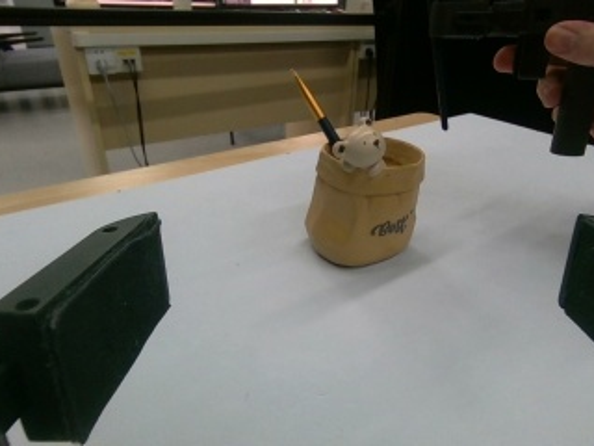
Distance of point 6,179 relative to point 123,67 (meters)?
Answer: Approximately 1.159 meters
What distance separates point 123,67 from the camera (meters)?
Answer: Approximately 1.433 meters
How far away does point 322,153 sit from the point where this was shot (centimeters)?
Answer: Approximately 28.3 centimeters
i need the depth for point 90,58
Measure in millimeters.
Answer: Approximately 1369 millimeters
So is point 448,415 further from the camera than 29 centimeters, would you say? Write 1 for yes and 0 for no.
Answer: 0
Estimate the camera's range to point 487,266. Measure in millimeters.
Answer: Approximately 300 millimeters
